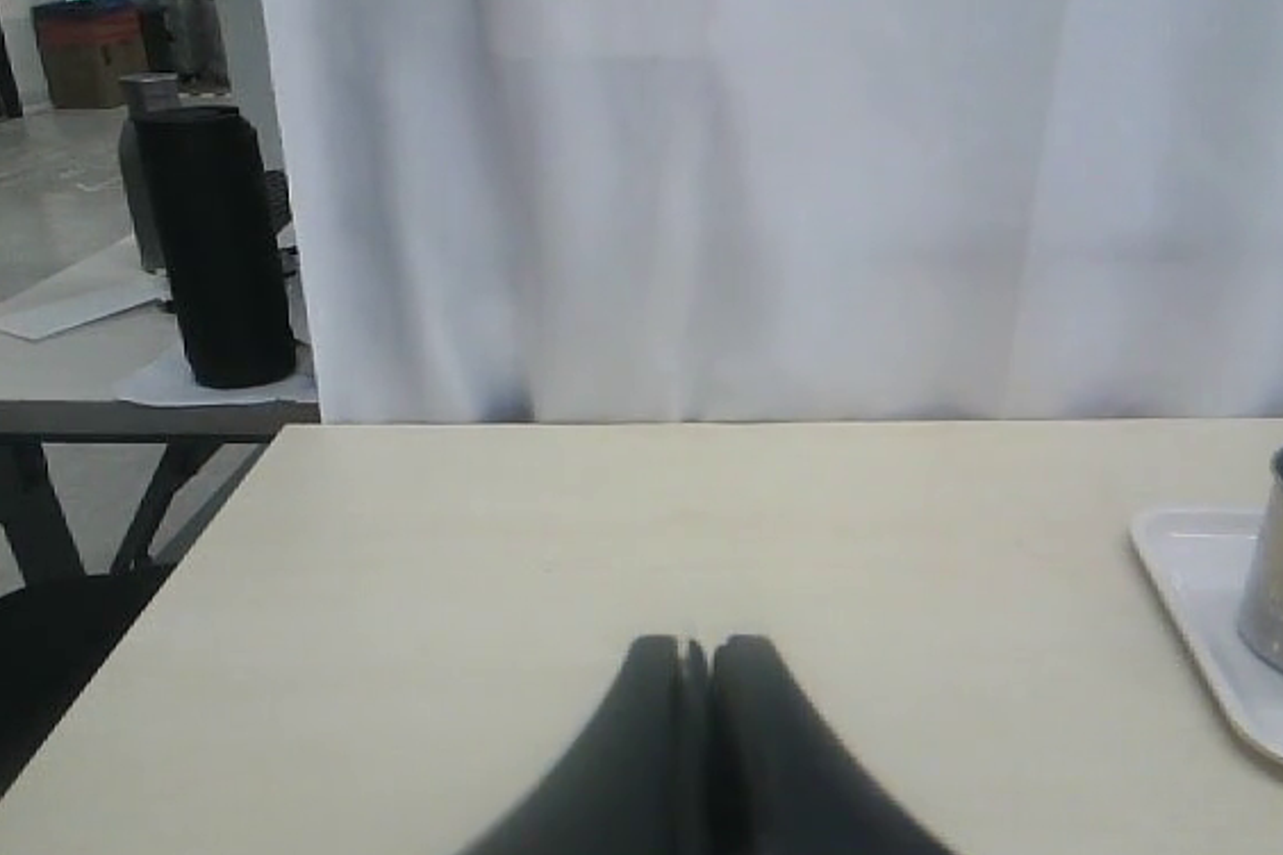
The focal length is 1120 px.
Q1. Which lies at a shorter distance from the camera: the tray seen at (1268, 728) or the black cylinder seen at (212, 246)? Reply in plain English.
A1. Comparing the tray seen at (1268, 728) with the black cylinder seen at (212, 246), the nearer to the camera is the tray.

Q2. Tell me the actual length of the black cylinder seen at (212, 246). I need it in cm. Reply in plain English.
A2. The object referred to as the black cylinder seen at (212, 246) is roughly 18.4 centimeters long.

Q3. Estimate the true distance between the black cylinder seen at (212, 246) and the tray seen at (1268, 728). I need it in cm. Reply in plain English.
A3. Measured in 3D, the distance from the black cylinder seen at (212, 246) to the tray seen at (1268, 728) is 66.5 centimeters.

